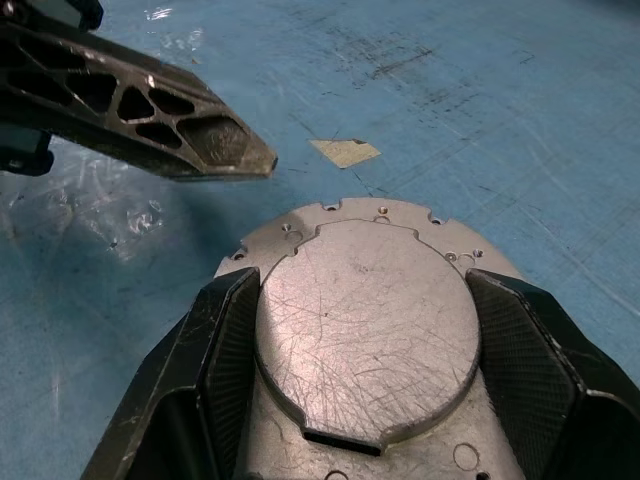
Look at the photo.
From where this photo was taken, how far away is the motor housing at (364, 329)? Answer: about 3.6 in
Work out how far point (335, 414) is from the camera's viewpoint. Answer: about 3.1 in
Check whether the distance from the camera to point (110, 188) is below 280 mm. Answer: yes
